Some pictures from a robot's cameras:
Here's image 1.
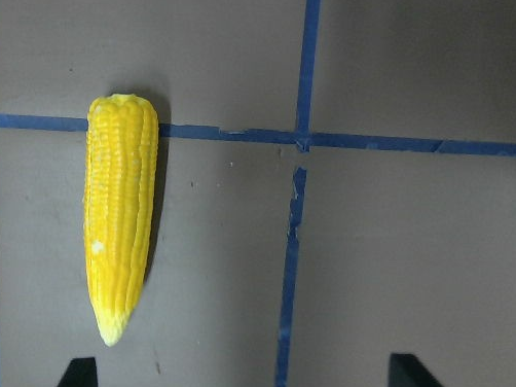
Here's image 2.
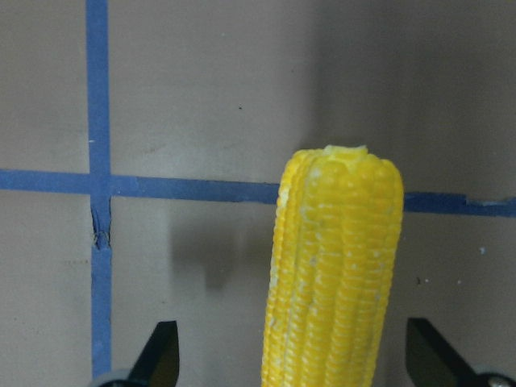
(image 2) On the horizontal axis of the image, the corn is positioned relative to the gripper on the right.
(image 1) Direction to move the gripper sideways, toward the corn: left.
